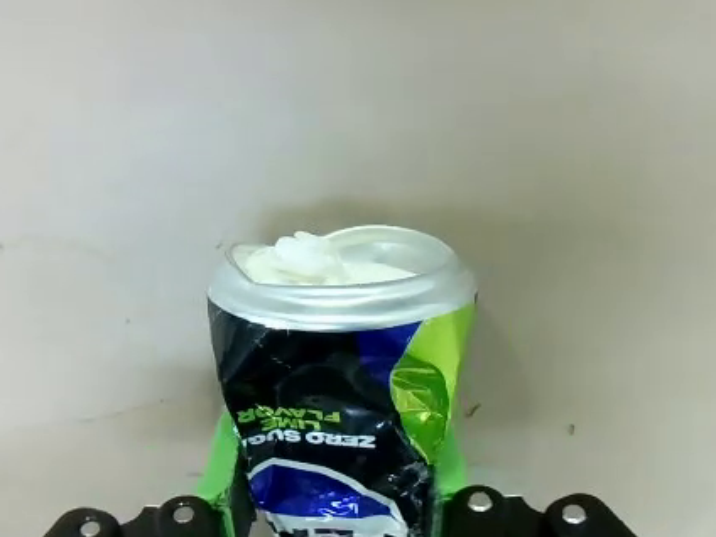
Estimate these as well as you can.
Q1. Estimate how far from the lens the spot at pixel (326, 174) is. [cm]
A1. Around 15.2 centimeters.

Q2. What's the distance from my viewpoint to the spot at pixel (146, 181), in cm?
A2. Its depth is about 15.0 centimeters.

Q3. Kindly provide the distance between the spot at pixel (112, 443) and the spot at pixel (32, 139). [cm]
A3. Roughly 9.4 centimeters in a straight line.

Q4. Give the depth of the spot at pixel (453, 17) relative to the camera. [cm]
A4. It's about 14.2 centimeters away.

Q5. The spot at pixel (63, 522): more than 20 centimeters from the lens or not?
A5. No

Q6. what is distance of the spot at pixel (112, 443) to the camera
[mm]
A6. Somewhere near 173 millimeters.

